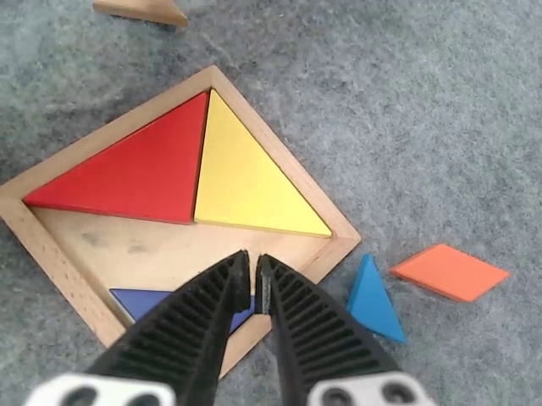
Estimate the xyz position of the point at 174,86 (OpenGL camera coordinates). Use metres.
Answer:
(-0.052, 0.058, -0.191)

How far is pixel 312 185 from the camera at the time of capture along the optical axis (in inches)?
7.76

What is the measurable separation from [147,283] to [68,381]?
10.0 centimetres

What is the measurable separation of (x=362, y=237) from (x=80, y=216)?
0.139m

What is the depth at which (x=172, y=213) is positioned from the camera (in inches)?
6.79

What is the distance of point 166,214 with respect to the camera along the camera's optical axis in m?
0.172

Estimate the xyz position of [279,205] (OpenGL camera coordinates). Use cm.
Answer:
(0.0, -0.1, -18.9)

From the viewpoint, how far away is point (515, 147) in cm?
25.7

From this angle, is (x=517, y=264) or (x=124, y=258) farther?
(x=517, y=264)

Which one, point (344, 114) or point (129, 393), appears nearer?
point (129, 393)

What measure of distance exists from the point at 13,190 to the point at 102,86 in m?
0.064

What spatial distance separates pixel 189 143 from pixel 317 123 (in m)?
0.076

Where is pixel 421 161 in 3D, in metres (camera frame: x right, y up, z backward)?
(0.086, 0.025, -0.233)

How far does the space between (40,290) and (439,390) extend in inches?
7.66

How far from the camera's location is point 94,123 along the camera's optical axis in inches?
7.19

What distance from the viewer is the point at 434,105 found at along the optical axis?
248 millimetres

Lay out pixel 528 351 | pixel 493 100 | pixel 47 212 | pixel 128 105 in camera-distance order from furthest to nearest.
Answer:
1. pixel 493 100
2. pixel 528 351
3. pixel 128 105
4. pixel 47 212

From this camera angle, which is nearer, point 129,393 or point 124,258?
point 129,393

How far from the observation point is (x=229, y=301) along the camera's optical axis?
0.115 m

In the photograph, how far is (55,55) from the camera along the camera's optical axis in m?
0.186

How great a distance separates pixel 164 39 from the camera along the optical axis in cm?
20.5

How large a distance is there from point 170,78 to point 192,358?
0.514ft

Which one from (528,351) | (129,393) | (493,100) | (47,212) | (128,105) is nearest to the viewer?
(129,393)
